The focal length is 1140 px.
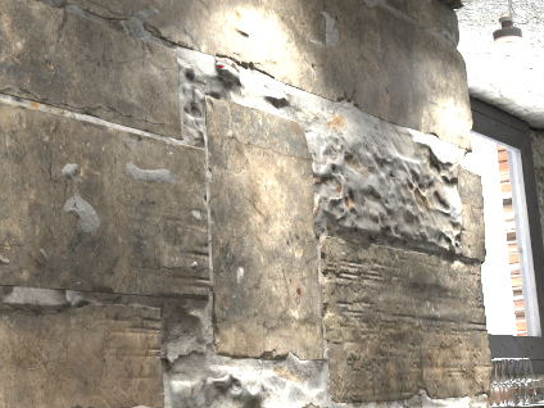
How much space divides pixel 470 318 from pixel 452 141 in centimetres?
45

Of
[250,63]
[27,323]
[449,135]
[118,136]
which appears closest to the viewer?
[27,323]

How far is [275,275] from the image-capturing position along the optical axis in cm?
217

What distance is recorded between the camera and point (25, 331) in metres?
1.61

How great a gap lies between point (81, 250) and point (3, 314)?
0.18 meters

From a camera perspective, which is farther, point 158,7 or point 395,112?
point 395,112

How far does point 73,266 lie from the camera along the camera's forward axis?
5.58ft

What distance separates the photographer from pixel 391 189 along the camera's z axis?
259 cm

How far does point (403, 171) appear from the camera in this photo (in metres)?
2.65

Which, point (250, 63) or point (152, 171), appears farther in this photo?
point (250, 63)

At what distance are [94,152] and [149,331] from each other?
0.30 meters

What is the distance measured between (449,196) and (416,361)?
18.4 inches

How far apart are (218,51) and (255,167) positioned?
0.76 ft

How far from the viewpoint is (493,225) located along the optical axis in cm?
414

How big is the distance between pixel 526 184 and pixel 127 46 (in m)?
2.80

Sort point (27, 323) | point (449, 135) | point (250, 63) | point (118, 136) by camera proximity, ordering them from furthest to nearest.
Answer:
point (449, 135), point (250, 63), point (118, 136), point (27, 323)

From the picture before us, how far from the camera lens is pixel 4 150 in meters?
1.61

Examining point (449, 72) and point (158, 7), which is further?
point (449, 72)

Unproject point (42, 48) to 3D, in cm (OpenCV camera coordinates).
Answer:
(-35, -24, 171)

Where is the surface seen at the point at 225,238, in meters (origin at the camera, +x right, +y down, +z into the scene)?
(-0.08, 0.06, 2.05)

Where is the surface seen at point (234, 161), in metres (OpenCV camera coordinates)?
(-0.07, -0.08, 2.11)

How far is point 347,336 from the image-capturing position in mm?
2361

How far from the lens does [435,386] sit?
105 inches
